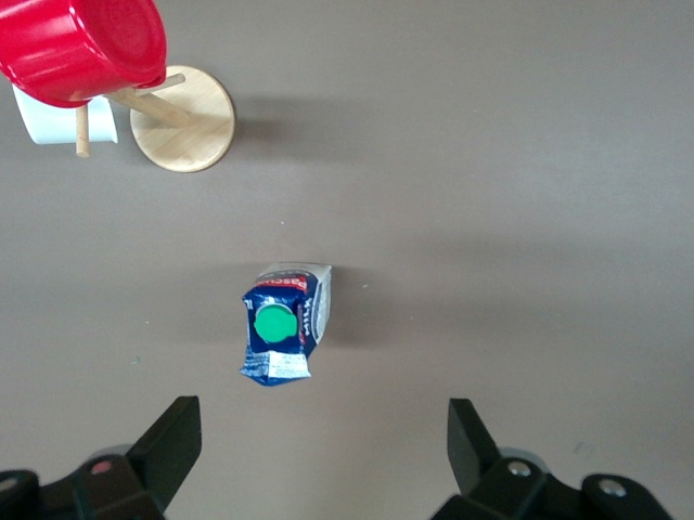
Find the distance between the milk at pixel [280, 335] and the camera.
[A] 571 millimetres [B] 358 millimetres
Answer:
[B]
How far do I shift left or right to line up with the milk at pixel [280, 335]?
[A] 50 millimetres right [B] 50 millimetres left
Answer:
[B]
